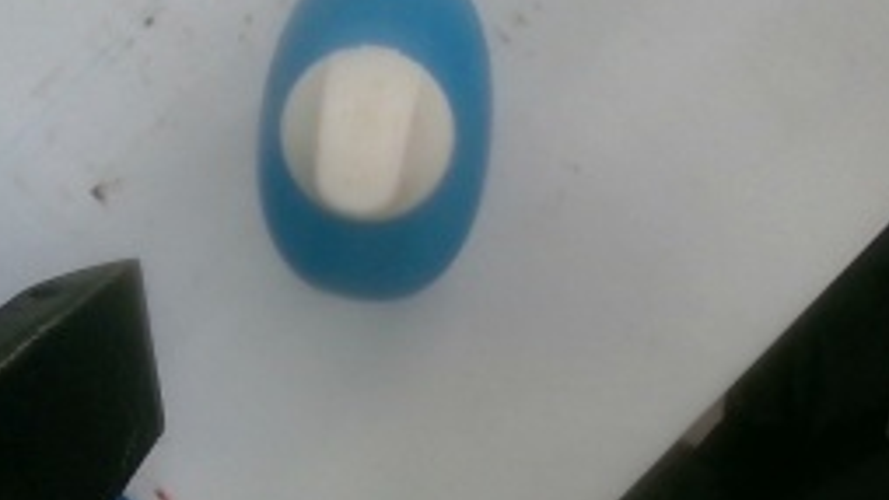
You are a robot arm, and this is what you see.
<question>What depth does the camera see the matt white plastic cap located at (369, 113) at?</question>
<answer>Approximately 13.5 centimeters.</answer>
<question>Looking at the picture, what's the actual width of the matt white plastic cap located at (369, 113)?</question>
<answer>Approximately 3.1 centimeters.</answer>
